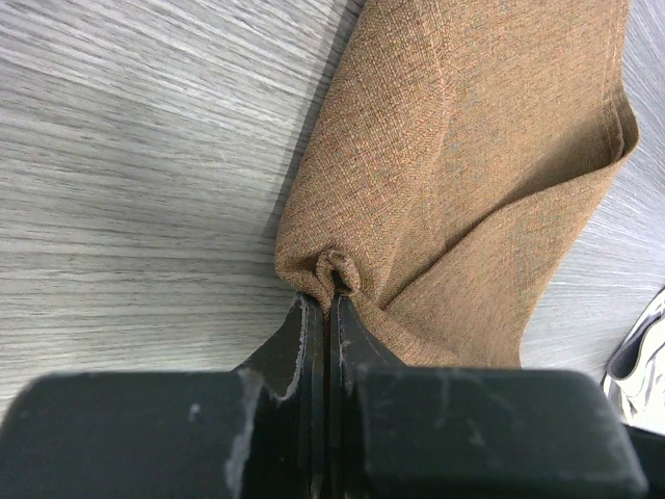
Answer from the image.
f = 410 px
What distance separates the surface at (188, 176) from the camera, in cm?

The depth is 12.2 centimeters.

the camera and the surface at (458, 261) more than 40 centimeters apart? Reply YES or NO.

NO

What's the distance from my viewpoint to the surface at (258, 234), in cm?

It's roughly 14.3 centimeters from the lens.

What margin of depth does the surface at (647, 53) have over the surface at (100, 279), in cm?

15.5 centimeters farther.

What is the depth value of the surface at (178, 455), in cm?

Depth: 3.0 centimeters.

